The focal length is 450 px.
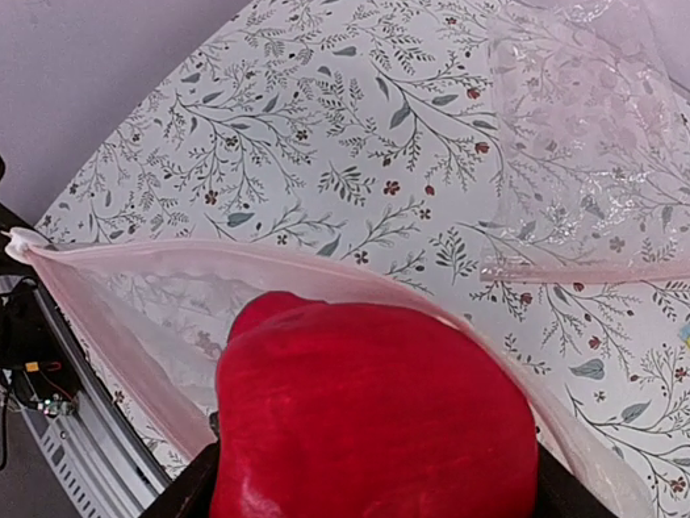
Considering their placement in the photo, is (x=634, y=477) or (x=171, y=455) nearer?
(x=634, y=477)

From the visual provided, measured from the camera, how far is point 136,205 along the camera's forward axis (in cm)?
52.4

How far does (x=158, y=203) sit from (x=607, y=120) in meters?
0.536

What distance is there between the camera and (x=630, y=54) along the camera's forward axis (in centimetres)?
41.4

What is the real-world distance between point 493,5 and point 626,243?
1.168 ft

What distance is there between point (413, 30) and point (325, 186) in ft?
0.800

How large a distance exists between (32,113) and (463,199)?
1.919 feet

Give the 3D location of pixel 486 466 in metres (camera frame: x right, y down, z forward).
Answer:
(0.022, 0.033, 0.064)

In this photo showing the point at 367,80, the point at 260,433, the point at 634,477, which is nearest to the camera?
the point at 260,433

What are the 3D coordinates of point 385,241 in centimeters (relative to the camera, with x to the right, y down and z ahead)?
(4.0, -1.7, 43.5)

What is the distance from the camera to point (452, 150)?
0.451m

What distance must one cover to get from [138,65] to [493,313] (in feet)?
2.004

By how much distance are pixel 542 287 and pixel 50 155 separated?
68.1 cm

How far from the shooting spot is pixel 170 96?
1.889 ft

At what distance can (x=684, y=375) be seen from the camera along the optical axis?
0.326 metres

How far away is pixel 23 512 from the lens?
0.424 meters

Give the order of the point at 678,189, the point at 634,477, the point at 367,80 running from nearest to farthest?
1. the point at 634,477
2. the point at 678,189
3. the point at 367,80

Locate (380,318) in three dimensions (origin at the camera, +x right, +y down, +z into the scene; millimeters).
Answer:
(6, 11, 80)

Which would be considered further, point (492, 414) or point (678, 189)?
point (678, 189)

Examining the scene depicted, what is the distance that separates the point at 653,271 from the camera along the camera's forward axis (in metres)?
0.355

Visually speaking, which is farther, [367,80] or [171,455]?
[367,80]

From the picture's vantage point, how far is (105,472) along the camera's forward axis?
0.420 m

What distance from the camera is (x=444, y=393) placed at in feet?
0.227
